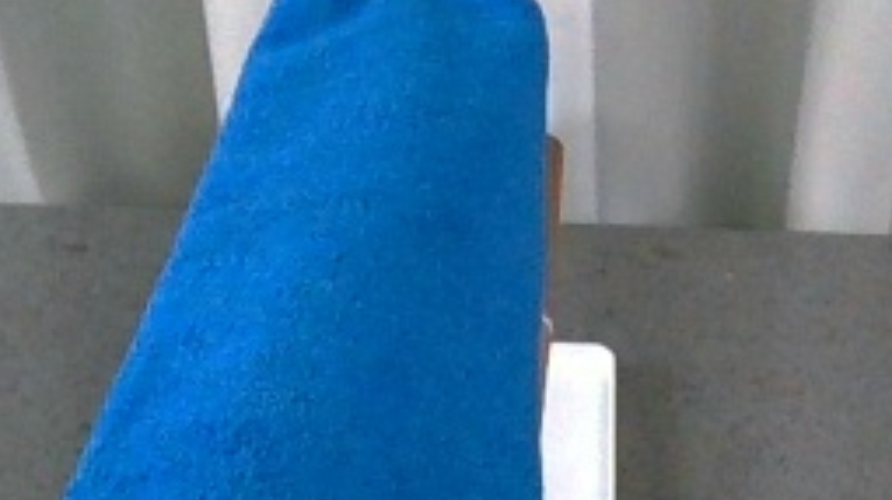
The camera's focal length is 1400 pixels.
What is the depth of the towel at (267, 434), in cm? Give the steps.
Actual size ~ 10.2 cm
Opposite edges: (96, 422), (539, 455)
Size in the image = sqrt((539 - 96)**2 + (455 - 422)**2) = 444 px
Distance = focal length * actual size / size in the image = 1400 * 10.2 / 444 = 32.2 cm
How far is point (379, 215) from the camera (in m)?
0.373
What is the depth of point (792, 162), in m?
0.707
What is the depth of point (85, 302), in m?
0.626
